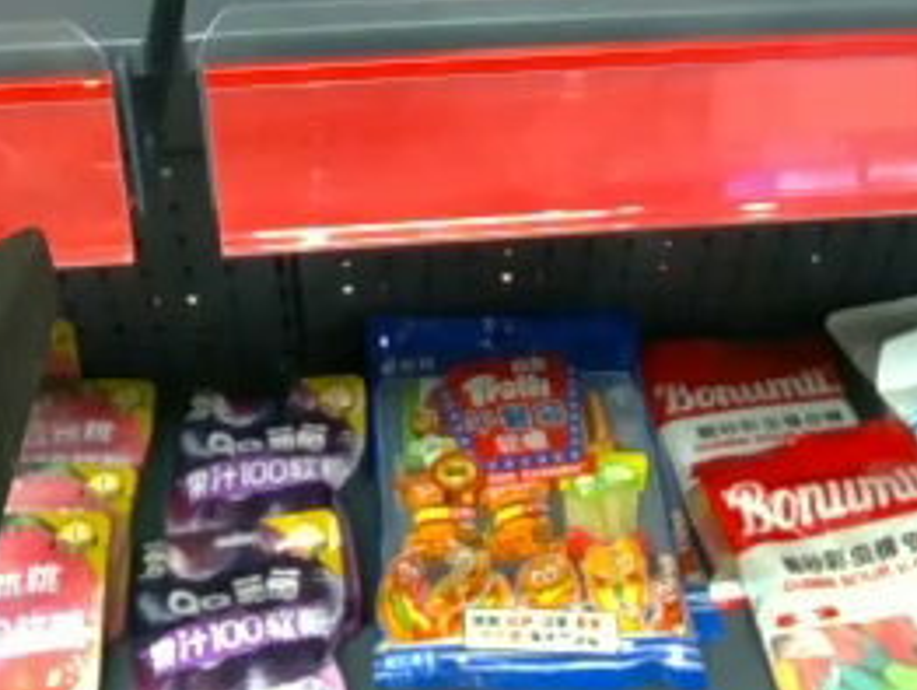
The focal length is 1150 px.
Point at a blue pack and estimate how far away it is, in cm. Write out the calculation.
Location: (533, 590)
Edges: (383, 509), (666, 503)
Apparent size = √((666 - 383)² + (509 - 503)²) = 283 px
Actual size ≈ 15.3 cm
Distance from the camera = focal length × actual size / apparent size = 1150 × 15.3 / 283 = 62.2 cm
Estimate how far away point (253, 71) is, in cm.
23.5
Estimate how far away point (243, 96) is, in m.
0.236
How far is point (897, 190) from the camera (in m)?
0.252
